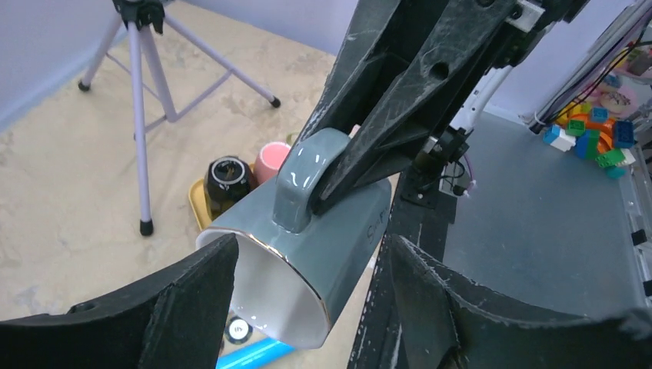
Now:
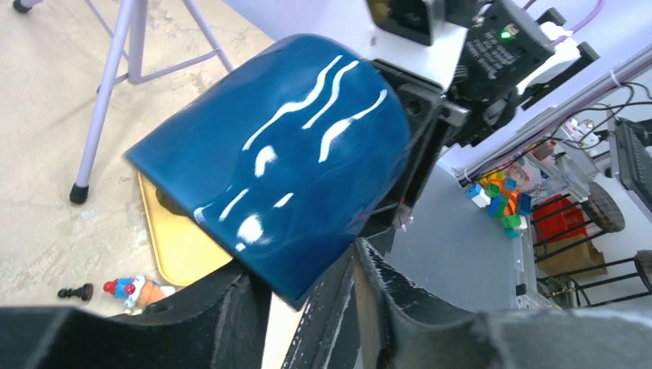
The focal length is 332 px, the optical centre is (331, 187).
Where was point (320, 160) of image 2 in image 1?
moved
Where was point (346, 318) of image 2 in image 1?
hidden
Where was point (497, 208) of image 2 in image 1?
[587, 147]
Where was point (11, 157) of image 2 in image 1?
[96, 208]
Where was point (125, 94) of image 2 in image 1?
[170, 133]
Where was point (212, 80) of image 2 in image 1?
[242, 98]
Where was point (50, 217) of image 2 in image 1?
[129, 251]
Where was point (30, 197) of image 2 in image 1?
[113, 238]
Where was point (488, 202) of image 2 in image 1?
[573, 143]
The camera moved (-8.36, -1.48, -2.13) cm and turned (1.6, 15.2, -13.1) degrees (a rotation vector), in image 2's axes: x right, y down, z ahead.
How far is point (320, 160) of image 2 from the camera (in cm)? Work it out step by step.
Same point in image 1: it moved, so can't triangulate
Depth ≈ 10.3 cm
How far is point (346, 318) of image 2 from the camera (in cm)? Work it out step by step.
Same point in image 1: hidden, so can't triangulate
Depth ≈ 56.2 cm
